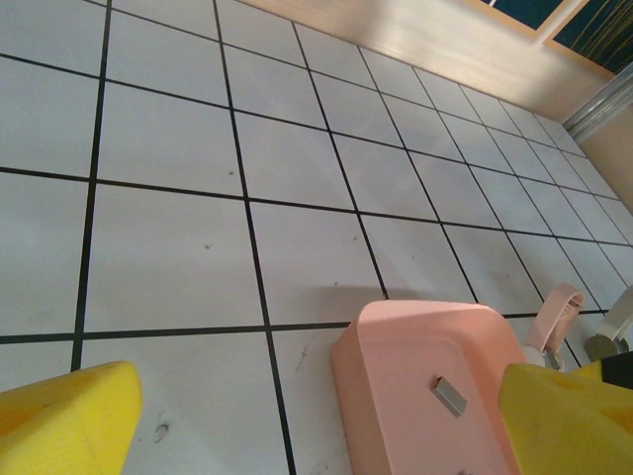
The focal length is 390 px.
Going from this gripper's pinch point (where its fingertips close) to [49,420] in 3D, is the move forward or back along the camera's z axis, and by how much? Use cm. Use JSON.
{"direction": "back", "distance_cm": 2.9}

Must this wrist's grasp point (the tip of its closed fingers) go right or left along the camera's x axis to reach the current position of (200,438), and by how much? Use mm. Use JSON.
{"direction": "left", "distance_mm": 57}

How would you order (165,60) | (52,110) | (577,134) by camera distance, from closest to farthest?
(52,110), (165,60), (577,134)

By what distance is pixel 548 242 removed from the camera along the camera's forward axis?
46.6cm

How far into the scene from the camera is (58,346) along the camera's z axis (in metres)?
0.183

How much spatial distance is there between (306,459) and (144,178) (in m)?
0.197

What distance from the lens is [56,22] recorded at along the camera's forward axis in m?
0.303

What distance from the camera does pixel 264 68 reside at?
15.68 inches

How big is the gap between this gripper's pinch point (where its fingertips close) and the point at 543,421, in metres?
0.047

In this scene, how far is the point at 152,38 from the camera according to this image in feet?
1.131

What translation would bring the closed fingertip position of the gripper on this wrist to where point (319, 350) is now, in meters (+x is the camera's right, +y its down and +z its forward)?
(0.002, 0.035, 0.151)

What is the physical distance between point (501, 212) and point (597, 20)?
0.411 m

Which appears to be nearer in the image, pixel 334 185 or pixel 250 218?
pixel 250 218

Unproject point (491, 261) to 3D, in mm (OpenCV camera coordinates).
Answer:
(175, 22, 387)

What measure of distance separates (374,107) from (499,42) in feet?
0.967

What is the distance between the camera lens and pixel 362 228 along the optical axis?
329mm

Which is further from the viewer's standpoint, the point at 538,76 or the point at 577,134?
the point at 577,134

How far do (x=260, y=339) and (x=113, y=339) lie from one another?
0.079 m

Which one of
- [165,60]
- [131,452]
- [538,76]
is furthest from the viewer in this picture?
[538,76]

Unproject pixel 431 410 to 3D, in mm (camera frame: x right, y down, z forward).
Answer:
(77, 112, 256)

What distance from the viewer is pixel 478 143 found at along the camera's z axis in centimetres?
53.4

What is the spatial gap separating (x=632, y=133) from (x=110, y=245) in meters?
0.891

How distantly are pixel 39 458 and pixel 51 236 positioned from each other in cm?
18.2

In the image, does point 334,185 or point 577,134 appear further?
point 577,134

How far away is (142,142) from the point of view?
0.275 m

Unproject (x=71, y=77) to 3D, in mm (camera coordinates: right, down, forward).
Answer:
(-175, -116, 278)

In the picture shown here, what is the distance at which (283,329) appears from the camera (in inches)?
9.53
